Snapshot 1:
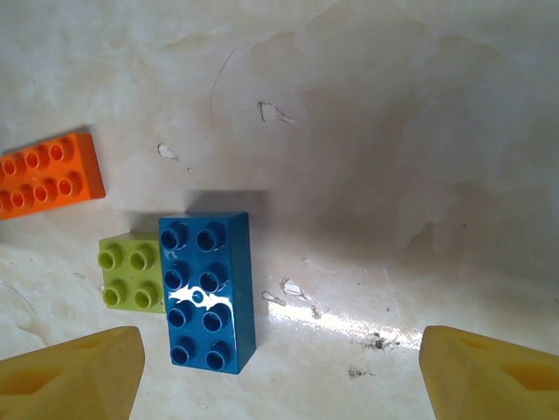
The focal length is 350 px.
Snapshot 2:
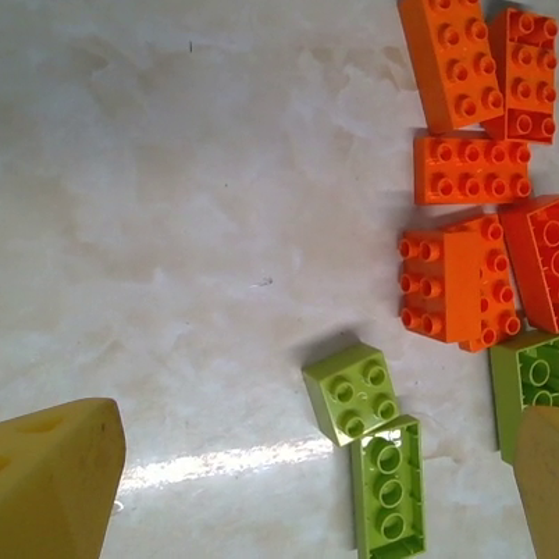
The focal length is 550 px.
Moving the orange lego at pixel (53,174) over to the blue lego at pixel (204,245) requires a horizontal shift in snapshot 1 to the right.
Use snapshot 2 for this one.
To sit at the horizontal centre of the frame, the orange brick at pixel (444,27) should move left.
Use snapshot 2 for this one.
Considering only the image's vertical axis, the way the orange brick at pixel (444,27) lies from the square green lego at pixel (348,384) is up.
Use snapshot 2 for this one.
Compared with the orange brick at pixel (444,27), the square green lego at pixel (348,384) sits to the left in the photo.
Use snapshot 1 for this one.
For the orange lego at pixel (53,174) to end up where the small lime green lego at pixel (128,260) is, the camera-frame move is 0.046 m right, 0.038 m down and 0.022 m back.
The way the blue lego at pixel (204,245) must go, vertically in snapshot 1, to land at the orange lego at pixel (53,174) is up.
